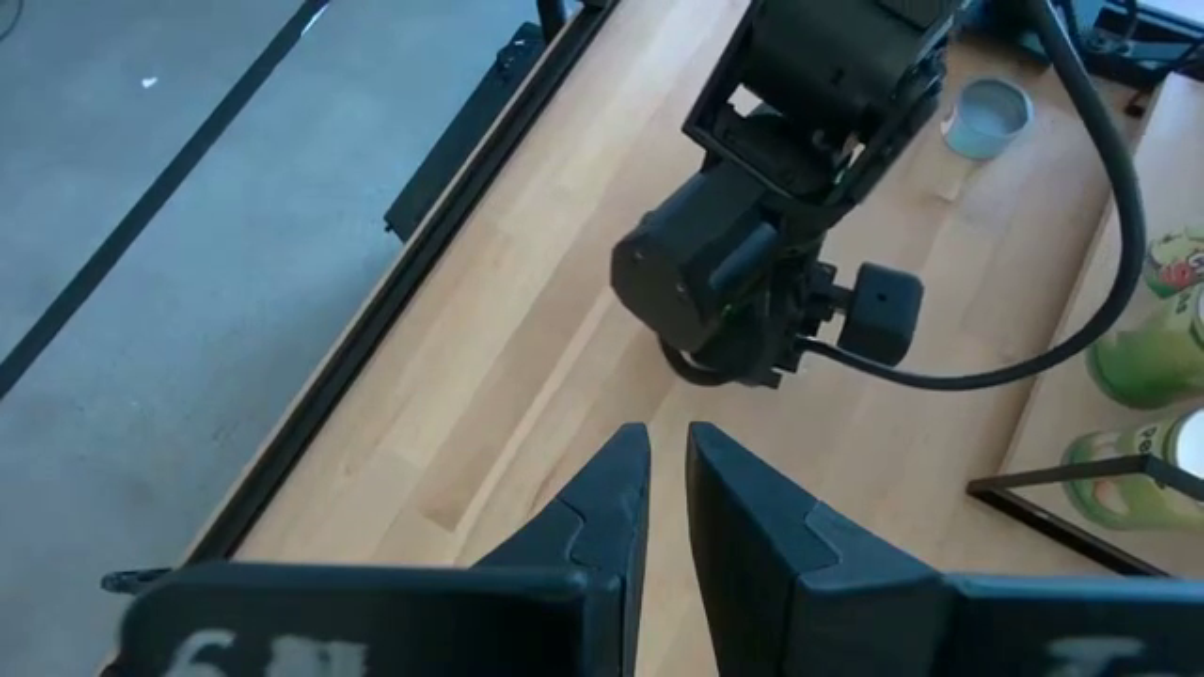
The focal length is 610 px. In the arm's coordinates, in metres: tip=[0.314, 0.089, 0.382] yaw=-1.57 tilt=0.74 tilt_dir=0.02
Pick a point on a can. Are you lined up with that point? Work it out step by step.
Can: at (1125, 504)
Where the gripper would land if lowered straight down: (632, 563)
Gap right in the picture ~ 0.308 m
Gap up in the picture ~ 0.028 m
Picture right, in the arm's axes = (cos(yaw), sin(yaw)) = (cos(-1.57), sin(-1.57)) = (0.001, -1.000)
Picture up, in the arm's axes = (-sin(yaw), cos(yaw)) = (1.000, 0.001)
Move = gap right * picture right + gap up * picture up = 0.308 * (0.001, -1.000) + 0.028 * (1.000, 0.001) = (0.028, -0.308) m
New position = tip + move = (0.314, 0.089) + (0.028, -0.308) = (0.342, -0.219) m
Length of the move = sqrt(0.028**2 + (-0.308)**2) = 0.309 m
Lined up (within 0.02 m)? 0.309 >= 0.02, so no
